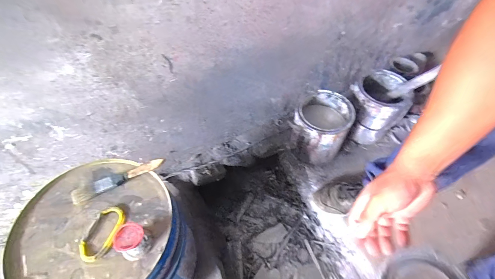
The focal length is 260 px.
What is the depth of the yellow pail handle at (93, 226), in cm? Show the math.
Endpoints: (119, 207), (84, 261)
Physical span ≈ 10.6 cm
Apparent span = sqrt((119 - 84)^2 + (261 - 207)^2) = 64 px
Depth = focal length * physical span / apparent span = 260 * 10.6 / 64 = 43.1 cm
